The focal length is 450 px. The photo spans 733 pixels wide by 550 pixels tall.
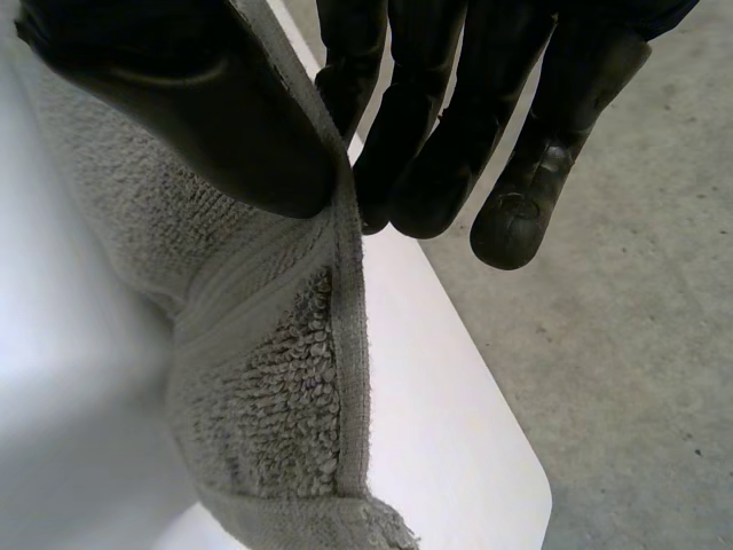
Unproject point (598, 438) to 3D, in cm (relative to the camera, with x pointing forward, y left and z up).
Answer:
(66.7, -35.1, -24.9)

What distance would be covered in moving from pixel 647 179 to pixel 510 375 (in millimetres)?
346

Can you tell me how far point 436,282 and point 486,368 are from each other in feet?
0.526

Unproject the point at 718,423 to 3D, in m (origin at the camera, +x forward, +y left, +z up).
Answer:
(0.588, -0.468, -0.200)

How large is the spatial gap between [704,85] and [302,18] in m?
0.643

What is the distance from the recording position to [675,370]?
23.78 inches

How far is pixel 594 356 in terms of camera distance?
25.73 inches

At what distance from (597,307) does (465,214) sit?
236 millimetres

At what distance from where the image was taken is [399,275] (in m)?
0.673

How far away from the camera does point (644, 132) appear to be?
1.915 ft

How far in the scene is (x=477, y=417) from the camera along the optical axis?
25.62 inches

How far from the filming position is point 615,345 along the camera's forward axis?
2.092ft

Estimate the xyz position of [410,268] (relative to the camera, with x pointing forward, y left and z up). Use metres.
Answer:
(0.701, -0.074, 0.004)

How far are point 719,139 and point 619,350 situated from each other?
297 millimetres

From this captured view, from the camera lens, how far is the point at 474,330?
74.2 centimetres

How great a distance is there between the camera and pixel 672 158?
572 mm

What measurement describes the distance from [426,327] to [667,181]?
370mm

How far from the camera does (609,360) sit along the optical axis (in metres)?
0.644
